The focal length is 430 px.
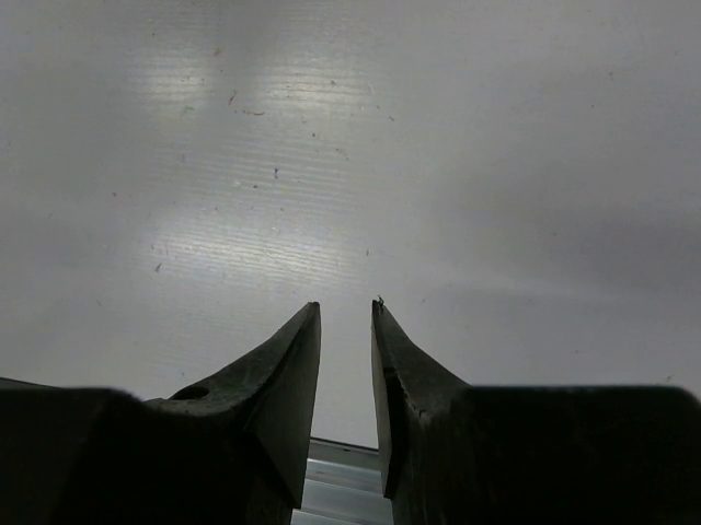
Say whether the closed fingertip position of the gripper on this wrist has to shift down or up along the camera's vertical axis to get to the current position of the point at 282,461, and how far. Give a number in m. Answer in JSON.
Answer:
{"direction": "down", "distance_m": 0.022}

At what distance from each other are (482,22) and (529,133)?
6.4 cm

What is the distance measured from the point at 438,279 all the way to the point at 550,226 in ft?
0.231

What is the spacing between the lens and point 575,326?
0.836 feet

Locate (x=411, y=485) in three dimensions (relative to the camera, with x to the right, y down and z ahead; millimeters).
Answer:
(8, 33, 62)

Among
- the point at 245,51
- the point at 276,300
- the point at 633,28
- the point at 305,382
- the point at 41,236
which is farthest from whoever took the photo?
the point at 41,236

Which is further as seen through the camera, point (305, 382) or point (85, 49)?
point (85, 49)

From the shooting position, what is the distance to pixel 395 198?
0.256 meters

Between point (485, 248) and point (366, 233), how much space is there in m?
0.072

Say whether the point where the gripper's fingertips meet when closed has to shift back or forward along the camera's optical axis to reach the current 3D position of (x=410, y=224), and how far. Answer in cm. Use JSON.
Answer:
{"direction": "forward", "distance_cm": 10.9}

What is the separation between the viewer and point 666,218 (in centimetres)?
23.3

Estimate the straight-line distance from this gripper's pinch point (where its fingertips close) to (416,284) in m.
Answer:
0.124

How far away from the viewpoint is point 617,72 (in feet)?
0.727

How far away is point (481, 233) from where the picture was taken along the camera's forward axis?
25.2 cm

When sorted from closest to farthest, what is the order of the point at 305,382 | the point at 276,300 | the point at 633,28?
the point at 305,382, the point at 633,28, the point at 276,300

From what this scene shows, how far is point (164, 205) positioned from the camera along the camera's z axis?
0.929 feet

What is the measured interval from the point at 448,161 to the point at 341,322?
120 millimetres

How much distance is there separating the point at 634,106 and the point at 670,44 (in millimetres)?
32

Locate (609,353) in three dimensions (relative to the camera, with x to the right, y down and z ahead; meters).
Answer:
(0.149, 0.056, 0.255)

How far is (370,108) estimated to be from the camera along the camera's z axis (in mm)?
247

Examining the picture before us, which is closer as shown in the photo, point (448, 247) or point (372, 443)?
point (448, 247)

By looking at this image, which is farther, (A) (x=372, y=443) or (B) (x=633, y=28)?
(A) (x=372, y=443)

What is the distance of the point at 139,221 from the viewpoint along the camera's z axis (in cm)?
28.9

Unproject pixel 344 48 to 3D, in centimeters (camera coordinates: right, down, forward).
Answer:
(-0.8, -12.0, 24.2)

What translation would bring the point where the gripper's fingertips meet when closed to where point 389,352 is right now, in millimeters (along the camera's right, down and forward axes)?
(12, 3, -50)

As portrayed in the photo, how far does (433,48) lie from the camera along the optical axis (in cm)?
23.4

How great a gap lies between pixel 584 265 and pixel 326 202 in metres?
0.155
